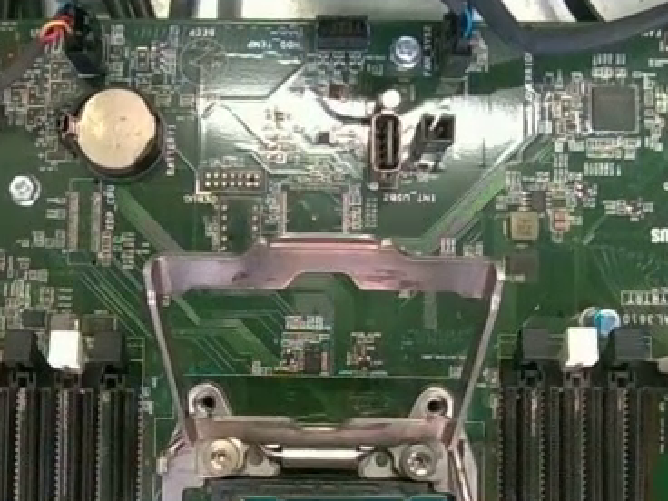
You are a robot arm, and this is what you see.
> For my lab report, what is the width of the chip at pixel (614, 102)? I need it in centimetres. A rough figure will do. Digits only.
1
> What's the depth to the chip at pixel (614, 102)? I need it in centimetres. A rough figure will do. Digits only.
18
